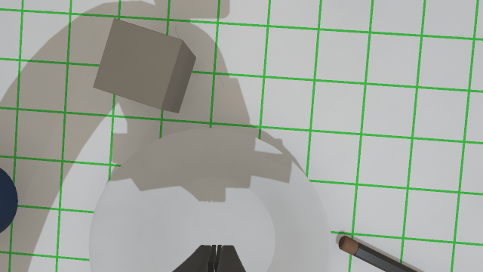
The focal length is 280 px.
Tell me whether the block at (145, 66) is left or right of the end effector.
left
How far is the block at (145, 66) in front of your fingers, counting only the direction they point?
1.3 centimetres
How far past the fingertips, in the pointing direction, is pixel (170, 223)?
5.0 centimetres
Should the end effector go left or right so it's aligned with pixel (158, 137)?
left
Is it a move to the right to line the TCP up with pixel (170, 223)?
nope
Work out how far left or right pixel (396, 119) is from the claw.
right 12.0 centimetres
